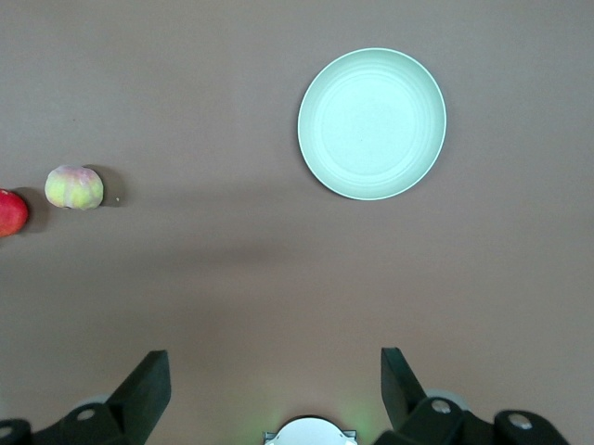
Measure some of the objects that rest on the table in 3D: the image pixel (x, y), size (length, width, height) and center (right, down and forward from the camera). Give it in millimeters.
1. light green plate: [371, 124]; [218, 216, 18]; [113, -148, 555] mm

